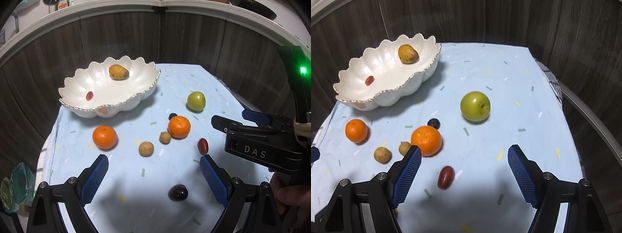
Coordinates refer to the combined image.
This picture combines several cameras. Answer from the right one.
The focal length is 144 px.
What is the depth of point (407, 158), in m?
0.093
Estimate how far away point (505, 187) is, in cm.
16.2
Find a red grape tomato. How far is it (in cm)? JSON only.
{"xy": [446, 177], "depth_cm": 16.5}
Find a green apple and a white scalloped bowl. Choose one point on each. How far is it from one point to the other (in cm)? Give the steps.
Green apple: pixel (475, 106), depth ≈ 21.3 cm
White scalloped bowl: pixel (418, 82), depth ≈ 24.6 cm
Offset in the image plane ≈ 10.8 cm
Depth offset = 24.6 − 21.3 = 3.3 cm
Distance = √(offset in the image plane² + depth offset²) = √(10.8² + 3.3²) = 11.3 cm
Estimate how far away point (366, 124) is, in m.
0.245
